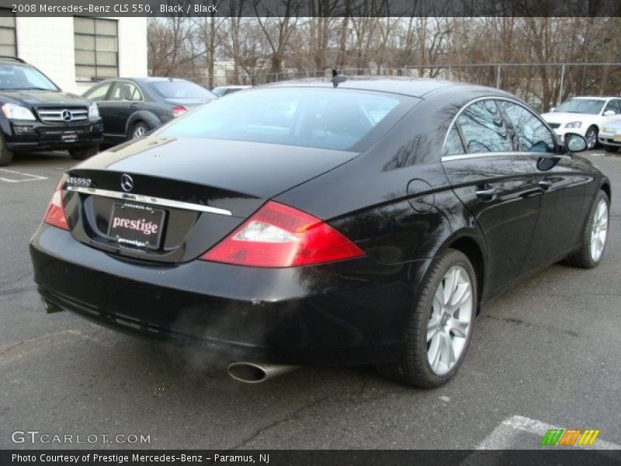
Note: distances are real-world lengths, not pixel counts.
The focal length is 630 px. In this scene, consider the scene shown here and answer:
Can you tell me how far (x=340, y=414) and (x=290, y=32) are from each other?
1381 inches

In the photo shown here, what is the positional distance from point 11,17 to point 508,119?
2019 centimetres

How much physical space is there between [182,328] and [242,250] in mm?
422

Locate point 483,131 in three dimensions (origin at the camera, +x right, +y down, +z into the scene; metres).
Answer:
(1.05, -0.62, 3.83)

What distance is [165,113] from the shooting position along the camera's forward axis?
37.7 feet

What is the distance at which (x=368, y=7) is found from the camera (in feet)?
114

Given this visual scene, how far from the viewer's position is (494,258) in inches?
145

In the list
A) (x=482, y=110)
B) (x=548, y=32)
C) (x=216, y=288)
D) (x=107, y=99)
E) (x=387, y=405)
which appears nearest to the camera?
(x=216, y=288)

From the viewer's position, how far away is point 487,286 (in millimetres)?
3676

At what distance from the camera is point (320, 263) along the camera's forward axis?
255 centimetres

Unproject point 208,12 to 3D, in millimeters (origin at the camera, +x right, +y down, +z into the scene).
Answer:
(-6146, -13297, 37750)

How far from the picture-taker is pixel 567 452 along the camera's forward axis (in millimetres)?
2703

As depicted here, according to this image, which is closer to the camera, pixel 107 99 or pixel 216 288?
pixel 216 288

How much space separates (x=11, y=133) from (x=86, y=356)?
793 cm

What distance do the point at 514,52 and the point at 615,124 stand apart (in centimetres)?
1180

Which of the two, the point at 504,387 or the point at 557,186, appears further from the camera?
the point at 557,186

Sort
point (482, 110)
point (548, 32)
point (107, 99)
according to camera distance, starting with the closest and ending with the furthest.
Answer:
point (482, 110) → point (107, 99) → point (548, 32)

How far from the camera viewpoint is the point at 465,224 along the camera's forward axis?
10.7 ft

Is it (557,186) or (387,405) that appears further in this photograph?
(557,186)

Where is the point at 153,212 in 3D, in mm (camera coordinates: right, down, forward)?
(-685, -90, 2732)

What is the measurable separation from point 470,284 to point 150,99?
963cm

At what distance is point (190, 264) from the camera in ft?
8.53

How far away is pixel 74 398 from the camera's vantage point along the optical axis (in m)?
3.03
